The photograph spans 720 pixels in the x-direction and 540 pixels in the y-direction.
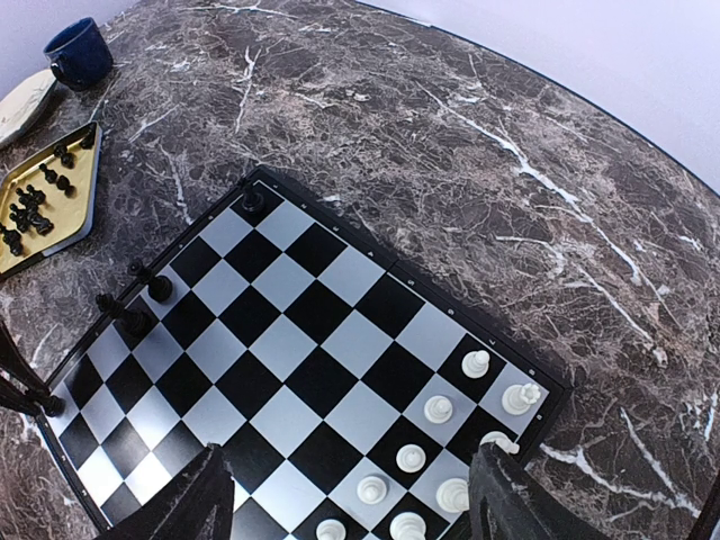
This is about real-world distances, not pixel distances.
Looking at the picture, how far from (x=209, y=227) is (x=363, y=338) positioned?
0.468 ft

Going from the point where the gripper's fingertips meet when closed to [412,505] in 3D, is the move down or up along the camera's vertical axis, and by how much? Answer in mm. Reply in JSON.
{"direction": "down", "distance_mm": 76}

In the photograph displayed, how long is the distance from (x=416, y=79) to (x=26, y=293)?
45.2 centimetres

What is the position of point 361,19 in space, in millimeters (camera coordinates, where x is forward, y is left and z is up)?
(431, -15, 327)

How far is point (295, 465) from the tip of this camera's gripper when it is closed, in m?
0.123

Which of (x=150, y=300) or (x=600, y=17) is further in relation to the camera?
(x=600, y=17)

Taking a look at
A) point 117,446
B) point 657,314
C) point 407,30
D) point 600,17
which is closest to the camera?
point 117,446

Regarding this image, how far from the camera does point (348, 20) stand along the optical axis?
0.432 m

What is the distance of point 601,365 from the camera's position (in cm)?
22.0

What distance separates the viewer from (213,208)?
0.933 feet

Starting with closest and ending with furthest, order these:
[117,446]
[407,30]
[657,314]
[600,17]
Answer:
[117,446], [657,314], [600,17], [407,30]

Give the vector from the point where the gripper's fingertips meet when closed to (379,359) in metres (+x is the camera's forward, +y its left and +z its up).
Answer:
(0.129, -0.017, 0.000)

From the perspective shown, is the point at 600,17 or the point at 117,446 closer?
the point at 117,446

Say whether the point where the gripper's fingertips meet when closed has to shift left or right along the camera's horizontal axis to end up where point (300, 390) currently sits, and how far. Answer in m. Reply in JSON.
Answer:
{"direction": "left", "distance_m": 0.029}

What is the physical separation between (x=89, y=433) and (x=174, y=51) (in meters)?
0.491

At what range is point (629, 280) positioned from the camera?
0.244 metres

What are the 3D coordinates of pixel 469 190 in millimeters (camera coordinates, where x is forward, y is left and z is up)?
(292, -95, 63)

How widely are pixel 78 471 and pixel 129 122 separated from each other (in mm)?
370

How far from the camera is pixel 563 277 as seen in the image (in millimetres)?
252

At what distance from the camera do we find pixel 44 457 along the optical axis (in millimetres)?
216

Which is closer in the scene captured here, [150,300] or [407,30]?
[150,300]

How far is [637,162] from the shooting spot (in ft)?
0.966

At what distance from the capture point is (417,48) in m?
0.388

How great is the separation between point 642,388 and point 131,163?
0.493 metres

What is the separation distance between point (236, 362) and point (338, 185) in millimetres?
159

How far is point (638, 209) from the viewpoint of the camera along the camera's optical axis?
271mm

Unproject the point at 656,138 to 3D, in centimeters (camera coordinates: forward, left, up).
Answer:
(32.1, -34.4, 14.8)
